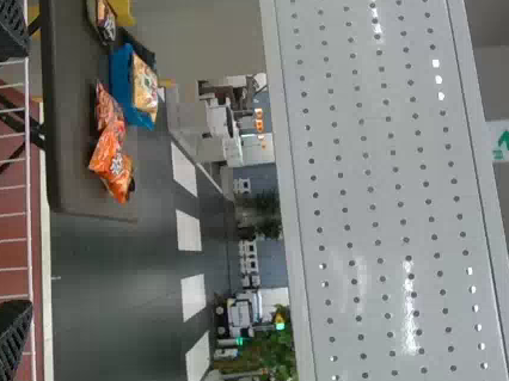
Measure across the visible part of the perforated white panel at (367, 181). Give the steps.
Physical size ≈ 19.1 cm
Endpoints: (280, 191), (493, 168)
Size in the image = √((493 - 280)² + (191 - 168)²) = 214 px
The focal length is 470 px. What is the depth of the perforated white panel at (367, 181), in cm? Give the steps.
Distance = focal length · physical size / size in the image = 470 · 19.1 / 214 = 41.9 cm
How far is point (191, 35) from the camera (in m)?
2.02
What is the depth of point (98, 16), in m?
1.48
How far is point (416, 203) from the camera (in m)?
0.42
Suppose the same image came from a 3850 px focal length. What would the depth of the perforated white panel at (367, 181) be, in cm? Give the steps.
Distance = focal length · physical size / size in the image = 3850 · 19.1 / 214 = 343.6 cm
